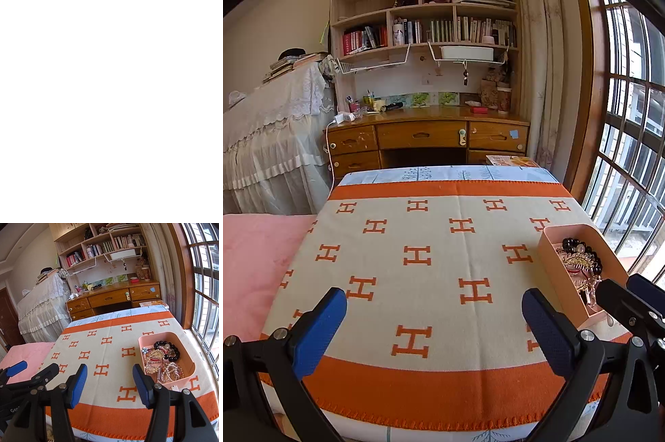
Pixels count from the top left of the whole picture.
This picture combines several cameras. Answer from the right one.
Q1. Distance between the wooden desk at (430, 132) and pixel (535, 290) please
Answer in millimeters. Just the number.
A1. 1089

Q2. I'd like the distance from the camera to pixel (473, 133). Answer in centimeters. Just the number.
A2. 104.5

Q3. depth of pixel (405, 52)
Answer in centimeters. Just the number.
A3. 105.3

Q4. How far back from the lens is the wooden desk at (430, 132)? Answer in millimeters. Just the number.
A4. 1055

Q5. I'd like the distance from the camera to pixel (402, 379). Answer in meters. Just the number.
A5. 0.191

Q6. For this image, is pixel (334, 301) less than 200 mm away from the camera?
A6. yes

